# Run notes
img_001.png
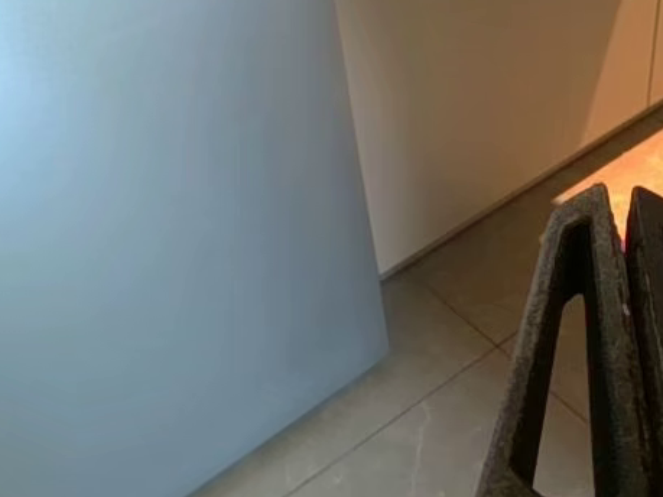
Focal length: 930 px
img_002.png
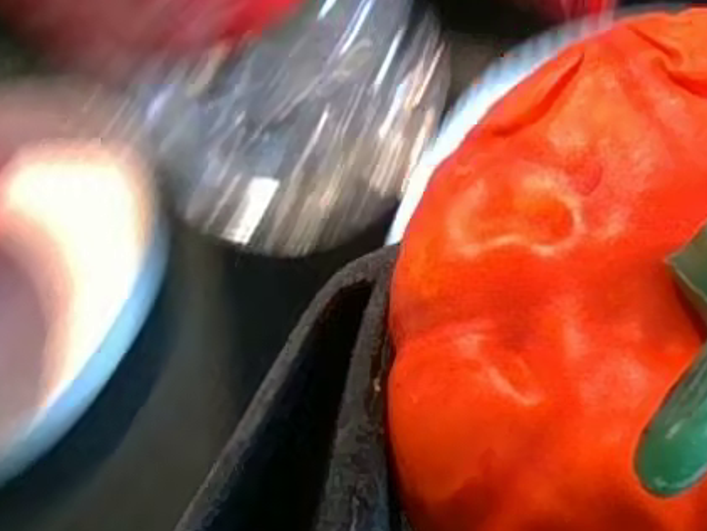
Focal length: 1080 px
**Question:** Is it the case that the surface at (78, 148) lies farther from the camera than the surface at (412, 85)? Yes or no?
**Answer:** yes

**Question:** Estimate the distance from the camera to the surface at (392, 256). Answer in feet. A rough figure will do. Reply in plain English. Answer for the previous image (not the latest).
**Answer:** I'd estimate 4 feet.

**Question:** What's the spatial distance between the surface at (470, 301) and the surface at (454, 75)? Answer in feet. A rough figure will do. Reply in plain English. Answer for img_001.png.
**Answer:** Straight line: 1 foot.

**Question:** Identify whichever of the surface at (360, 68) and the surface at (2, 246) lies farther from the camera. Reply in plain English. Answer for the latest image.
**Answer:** The farther one is the surface at (2, 246).

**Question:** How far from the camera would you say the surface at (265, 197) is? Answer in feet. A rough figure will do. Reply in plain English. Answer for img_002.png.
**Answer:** The camera is 1 foot from the surface at (265, 197).

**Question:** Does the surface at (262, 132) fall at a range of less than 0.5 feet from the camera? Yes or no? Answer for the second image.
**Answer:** no

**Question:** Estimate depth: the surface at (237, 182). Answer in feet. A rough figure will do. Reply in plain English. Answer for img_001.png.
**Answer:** Roughly 3 feet.

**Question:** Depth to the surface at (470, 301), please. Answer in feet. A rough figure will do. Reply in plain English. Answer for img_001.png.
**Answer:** 5 feet, roughly.

